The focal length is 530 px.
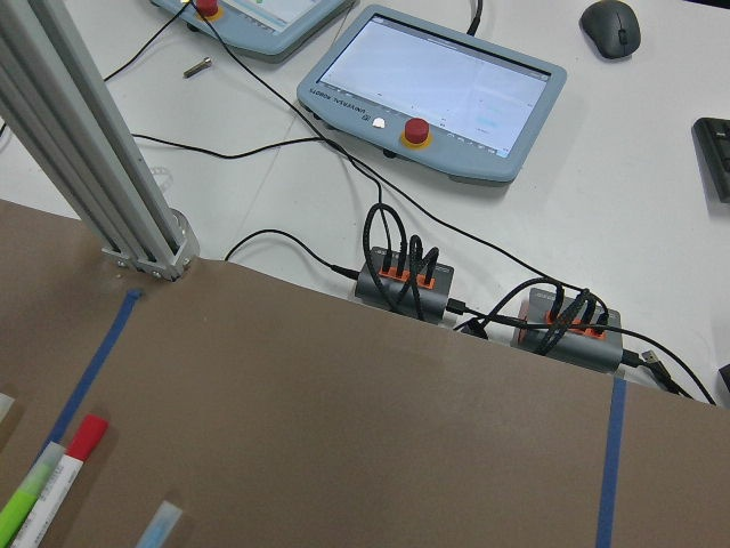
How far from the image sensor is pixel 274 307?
44.4cm

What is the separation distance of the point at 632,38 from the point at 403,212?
0.439m

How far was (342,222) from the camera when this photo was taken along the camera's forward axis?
617mm

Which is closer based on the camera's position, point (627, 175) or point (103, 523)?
point (103, 523)

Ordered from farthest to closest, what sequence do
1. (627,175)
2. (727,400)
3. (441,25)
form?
(441,25)
(627,175)
(727,400)

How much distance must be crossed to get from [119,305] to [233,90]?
1.272 ft

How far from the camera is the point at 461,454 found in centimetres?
39.2

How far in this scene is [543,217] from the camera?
62.5cm

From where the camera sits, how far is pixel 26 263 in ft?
1.515

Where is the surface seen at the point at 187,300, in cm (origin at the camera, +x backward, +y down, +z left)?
(-44.5, 2.4, 15.0)

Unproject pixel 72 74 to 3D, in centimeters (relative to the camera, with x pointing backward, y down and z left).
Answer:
(-28.0, -10.5, 15.6)

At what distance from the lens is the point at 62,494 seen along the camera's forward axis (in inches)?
14.47

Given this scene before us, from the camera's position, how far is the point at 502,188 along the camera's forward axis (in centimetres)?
64.3

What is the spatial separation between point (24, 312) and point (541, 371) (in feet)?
1.411

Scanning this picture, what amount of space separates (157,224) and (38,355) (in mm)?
146

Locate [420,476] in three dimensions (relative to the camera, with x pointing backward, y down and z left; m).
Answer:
(-0.384, 0.149, -0.040)

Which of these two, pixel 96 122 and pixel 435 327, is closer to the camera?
pixel 96 122

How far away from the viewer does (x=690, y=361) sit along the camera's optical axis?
1.778ft

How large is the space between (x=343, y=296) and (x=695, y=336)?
1.230 feet

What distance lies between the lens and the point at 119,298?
1.463 ft

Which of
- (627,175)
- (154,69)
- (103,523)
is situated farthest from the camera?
(154,69)

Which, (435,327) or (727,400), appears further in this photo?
(727,400)

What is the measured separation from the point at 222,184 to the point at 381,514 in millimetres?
429
